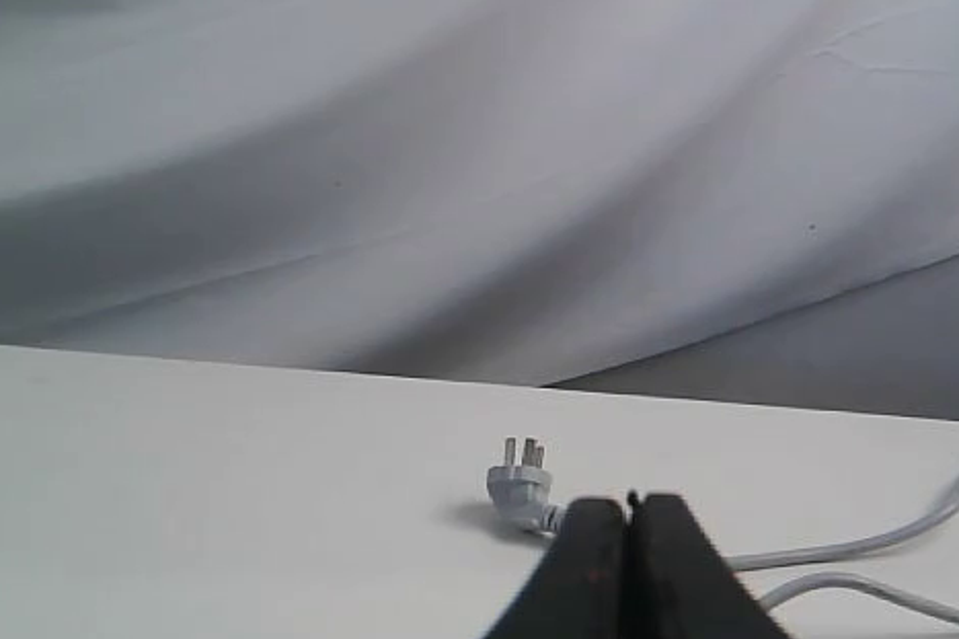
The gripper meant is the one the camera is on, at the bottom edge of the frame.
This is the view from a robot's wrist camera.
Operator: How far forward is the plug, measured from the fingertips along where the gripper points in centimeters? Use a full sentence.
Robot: The remaining forward travel before the fingers are even with the plug is 36.8 centimetres.
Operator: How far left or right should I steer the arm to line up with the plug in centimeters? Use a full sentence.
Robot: Compared with the fingertips, the plug sits off to the side by 5.4 centimetres left.
